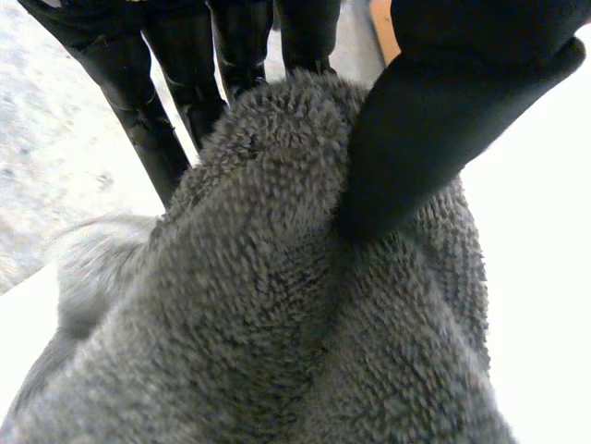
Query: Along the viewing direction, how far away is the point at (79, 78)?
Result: Roughly 61.3 cm.
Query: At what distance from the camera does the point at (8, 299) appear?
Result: I'd estimate 52.2 cm.
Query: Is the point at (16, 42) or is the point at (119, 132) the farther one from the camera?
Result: The point at (119, 132) lies farther out.
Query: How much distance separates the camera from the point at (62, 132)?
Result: It's 59.7 cm away.
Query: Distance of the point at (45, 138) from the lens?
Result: It's about 58.1 cm away.
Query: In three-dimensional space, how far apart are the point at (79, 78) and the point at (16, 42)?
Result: That's roughly 9.1 cm.
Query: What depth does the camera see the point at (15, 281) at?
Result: I'd estimate 55.8 cm.
